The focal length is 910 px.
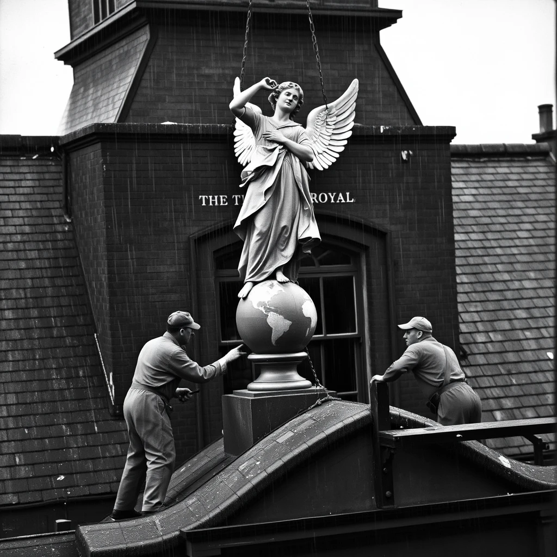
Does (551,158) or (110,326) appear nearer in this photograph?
(110,326)

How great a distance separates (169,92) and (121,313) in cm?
315

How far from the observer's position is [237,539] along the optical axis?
282 inches

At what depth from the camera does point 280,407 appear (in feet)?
27.7

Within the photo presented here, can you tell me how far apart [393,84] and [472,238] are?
9.25 feet

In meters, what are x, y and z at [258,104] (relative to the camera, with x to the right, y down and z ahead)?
(-0.28, -2.40, 12.53)

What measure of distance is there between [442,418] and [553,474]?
4.07 feet

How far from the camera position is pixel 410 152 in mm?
12648

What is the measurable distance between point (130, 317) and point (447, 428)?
5172 mm

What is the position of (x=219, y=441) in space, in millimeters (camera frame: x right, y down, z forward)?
(-644, 1778, 9938)

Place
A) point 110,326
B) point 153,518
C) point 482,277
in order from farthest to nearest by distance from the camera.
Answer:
point 482,277
point 110,326
point 153,518

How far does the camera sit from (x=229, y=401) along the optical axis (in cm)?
895

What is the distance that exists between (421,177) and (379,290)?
1.72 metres

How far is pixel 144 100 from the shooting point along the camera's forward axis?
1224 cm

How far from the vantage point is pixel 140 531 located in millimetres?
7203

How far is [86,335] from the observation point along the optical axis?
38.8 ft

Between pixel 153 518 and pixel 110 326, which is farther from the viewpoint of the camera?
pixel 110 326

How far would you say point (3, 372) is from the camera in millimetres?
11234

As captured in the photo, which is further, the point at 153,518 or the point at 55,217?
the point at 55,217

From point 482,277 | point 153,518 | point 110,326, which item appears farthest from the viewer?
point 482,277

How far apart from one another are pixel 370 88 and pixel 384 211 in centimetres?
190

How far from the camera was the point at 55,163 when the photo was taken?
1295 centimetres

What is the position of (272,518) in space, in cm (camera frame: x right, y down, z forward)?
(-5, 194, 736)
